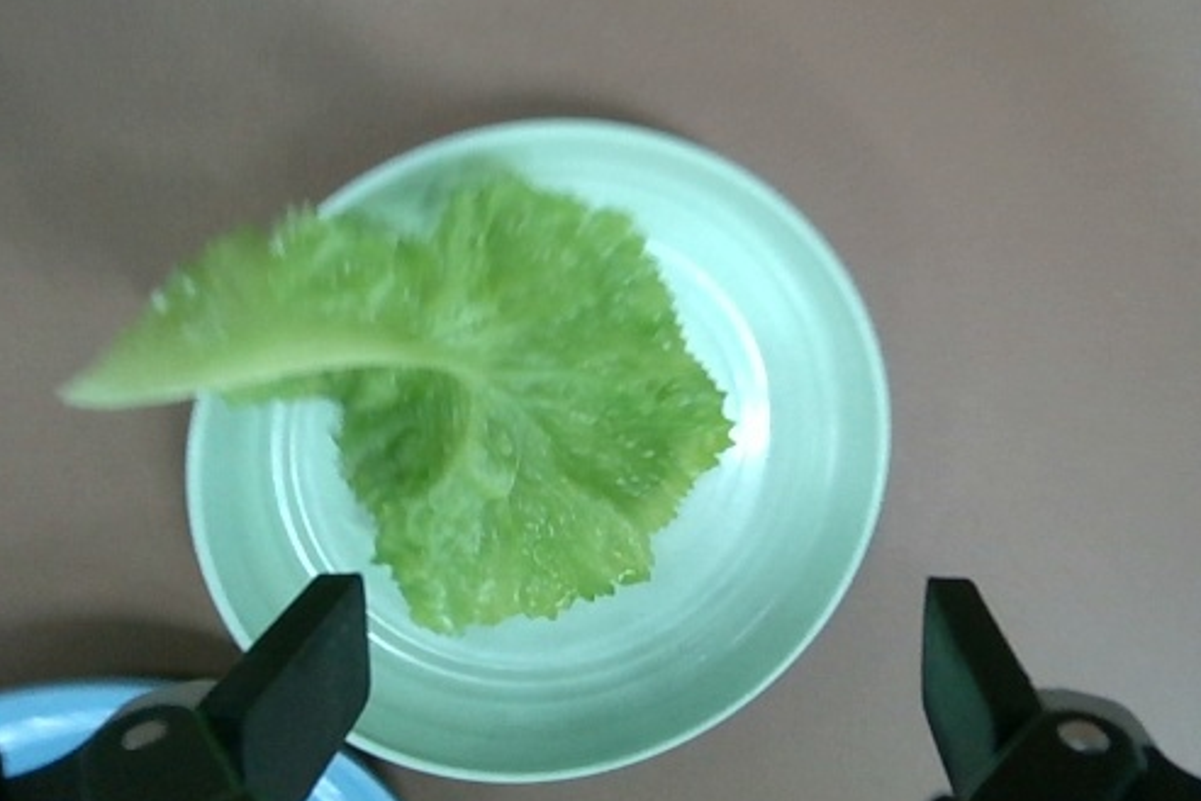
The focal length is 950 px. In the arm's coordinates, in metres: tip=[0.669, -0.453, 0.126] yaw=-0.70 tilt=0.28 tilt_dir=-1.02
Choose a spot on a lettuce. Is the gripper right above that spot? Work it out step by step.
Lettuce: at (532, 419)
Spot straight below the gripper: (563, 426)
Gap right in the image ~ -0.008 m
Gap up in the image ~ 0.004 m
Image right, in the arm's axes = (cos(yaw), sin(yaw)) = (cos(-0.70), sin(-0.70)) = (0.765, -0.644)
Image up, in the arm's axes = (-sin(yaw), cos(yaw)) = (0.644, 0.765)
Move = gap right * image right + gap up * image up = -0.008 * (0.765, -0.644) + 0.004 * (0.644, 0.765) = (-0.004, 0.008) m
New position = tip + move = (0.669, -0.453) + (-0.004, 0.008) = (0.665, -0.445) m
Distance to move = sqrt((-0.004)**2 + 0.008**2) = 0.009 m
Lined up (within 0.02 m)? 0.009 < 0.02, so yes
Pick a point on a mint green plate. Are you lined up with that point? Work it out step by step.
Mint green plate: at (602, 687)
Spot straight below the gripper: (563, 426)
Gap right in the image ~ 0.009 m
Gap up in the image ~ -0.091 m
Image right, in the arm's axes = (cos(yaw), sin(yaw)) = (cos(-0.70), sin(-0.70)) = (0.765, -0.644)
Image up, in the arm's axes = (-sin(yaw), cos(yaw)) = (0.644, 0.765)
Move = gap right * image right + gap up * image up = 0.009 * (0.765, -0.644) + (-0.091) * (0.644, 0.765) = (-0.052, -0.075) m
New position = tip + move = (0.669, -0.453) + (-0.052, -0.075) = (0.617, -0.528) m
Distance to move = sqrt((-0.052)**2 + (-0.075)**2) = 0.091 m
Lined up (within 0.02 m)? 0.091 >= 0.02, so no
